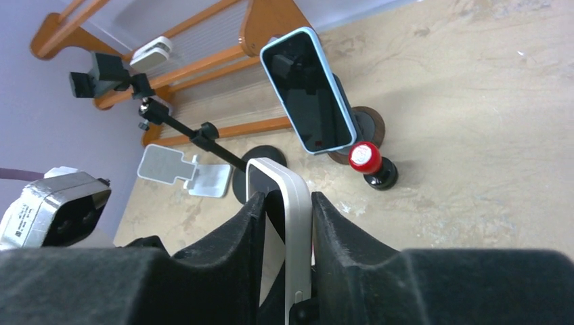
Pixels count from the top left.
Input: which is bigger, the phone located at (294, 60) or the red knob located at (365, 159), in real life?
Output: the phone
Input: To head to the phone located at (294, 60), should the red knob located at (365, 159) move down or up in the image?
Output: up
